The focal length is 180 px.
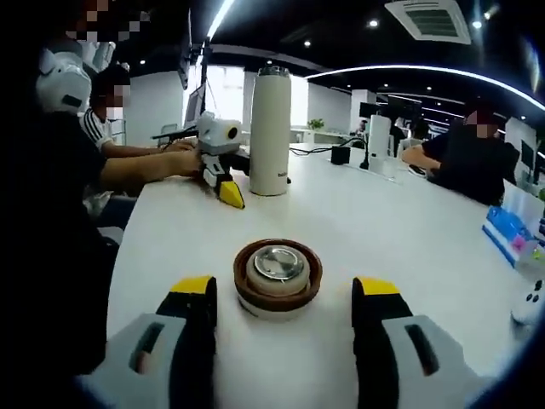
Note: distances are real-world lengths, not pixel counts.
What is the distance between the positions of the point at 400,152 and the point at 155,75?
5.073 meters

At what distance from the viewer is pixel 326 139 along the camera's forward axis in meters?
3.908

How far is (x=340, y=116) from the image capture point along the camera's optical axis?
580.4cm

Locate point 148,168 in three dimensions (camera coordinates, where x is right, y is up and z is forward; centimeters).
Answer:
(-29.9, 6.7, 31.5)

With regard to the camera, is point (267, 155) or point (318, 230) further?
point (267, 155)

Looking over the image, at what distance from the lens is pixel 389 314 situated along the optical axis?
2.37 inches

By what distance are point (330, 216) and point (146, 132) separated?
4.596m

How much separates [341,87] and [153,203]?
6.911m

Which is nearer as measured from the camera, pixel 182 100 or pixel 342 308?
pixel 342 308

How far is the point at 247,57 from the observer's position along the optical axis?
3741 mm

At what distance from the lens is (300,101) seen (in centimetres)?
506.9

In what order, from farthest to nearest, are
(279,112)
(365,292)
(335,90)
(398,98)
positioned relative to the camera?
(335,90) → (398,98) → (279,112) → (365,292)

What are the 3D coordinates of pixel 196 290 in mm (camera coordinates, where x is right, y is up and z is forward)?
(-48, -51, 81)

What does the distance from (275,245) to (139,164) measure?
38.4 cm

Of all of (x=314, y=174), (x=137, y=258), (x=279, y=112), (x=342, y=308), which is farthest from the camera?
(x=314, y=174)

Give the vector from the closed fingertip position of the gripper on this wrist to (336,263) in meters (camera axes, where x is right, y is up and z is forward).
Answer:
(0.040, -0.007, 0.029)

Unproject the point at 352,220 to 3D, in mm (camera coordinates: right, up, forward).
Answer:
(96, -30, 232)

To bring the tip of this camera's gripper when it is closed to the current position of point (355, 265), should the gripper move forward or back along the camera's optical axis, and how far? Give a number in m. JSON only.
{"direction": "forward", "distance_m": 0.025}

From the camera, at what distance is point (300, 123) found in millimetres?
5288

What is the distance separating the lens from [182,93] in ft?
10.642

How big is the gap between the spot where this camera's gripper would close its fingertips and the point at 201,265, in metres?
0.086

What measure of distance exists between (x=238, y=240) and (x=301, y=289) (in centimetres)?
10.3

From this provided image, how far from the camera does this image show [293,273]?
0.333 ft

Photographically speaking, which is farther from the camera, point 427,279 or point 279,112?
point 279,112

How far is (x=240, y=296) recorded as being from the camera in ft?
0.335

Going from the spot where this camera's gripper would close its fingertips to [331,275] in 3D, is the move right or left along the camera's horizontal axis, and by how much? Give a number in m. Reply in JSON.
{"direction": "right", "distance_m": 0.031}

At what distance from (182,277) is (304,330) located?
106 mm
